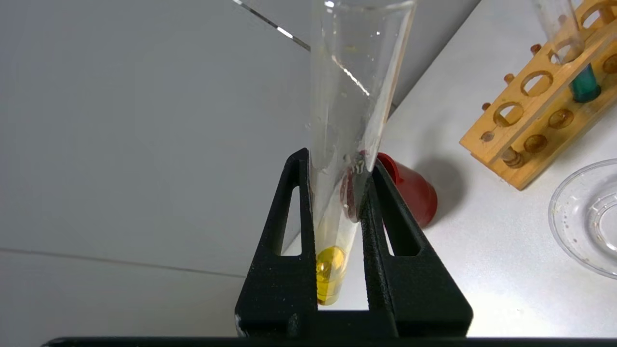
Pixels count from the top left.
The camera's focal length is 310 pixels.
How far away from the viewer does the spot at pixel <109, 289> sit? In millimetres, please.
507mm

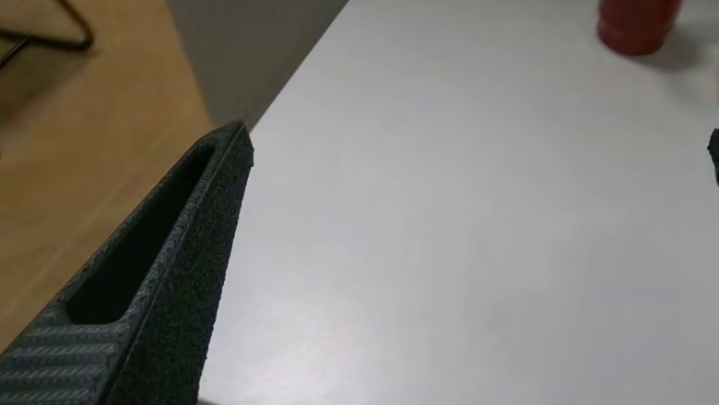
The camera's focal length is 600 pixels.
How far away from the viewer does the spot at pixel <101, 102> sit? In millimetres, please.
1815mm

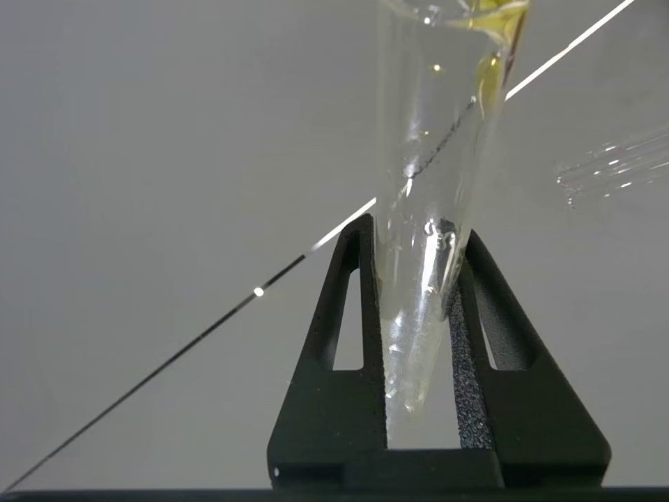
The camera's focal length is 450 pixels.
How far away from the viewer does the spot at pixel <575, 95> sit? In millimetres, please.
331mm

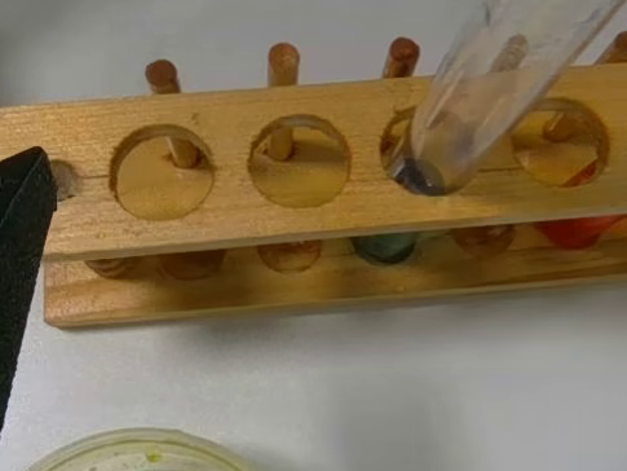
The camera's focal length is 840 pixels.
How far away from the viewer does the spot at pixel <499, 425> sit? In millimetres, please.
260mm

